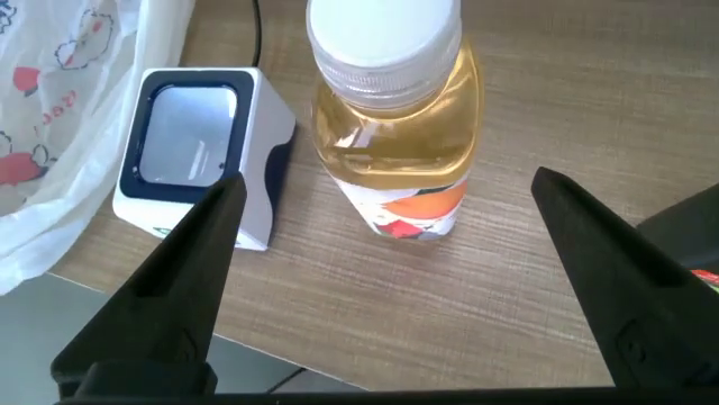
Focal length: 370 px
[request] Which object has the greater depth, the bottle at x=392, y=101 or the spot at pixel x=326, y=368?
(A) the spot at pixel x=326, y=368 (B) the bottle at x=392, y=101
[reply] A
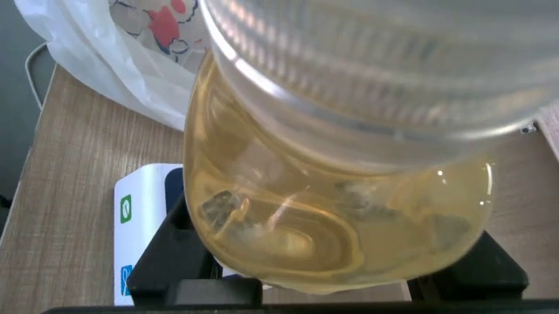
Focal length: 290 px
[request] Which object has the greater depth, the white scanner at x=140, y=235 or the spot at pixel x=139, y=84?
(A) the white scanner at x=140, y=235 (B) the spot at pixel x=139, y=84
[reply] B
